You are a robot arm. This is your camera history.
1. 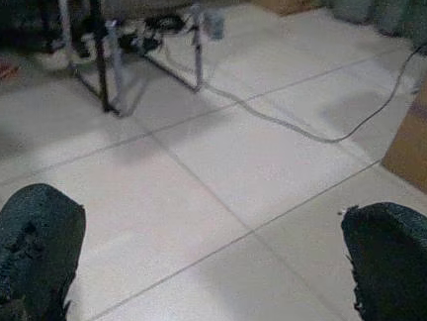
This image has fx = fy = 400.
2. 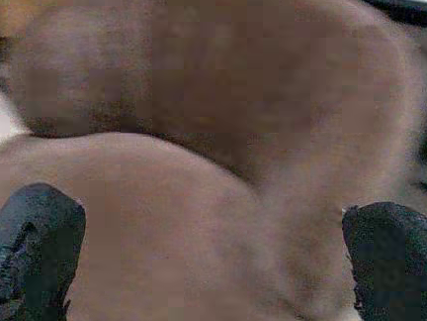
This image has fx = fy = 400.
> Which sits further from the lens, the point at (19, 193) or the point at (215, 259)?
The point at (215, 259)
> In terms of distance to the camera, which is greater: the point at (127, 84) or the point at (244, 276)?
The point at (127, 84)
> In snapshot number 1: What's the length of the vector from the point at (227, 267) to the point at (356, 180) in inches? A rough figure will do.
21 inches
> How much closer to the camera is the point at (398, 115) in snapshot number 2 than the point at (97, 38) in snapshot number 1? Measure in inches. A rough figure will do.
31 inches
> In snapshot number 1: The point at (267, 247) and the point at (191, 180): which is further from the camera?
The point at (191, 180)
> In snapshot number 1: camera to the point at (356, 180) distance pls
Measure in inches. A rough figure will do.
50 inches
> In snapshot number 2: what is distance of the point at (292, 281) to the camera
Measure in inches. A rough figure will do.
21 inches
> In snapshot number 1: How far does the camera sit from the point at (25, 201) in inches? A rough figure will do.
3 inches
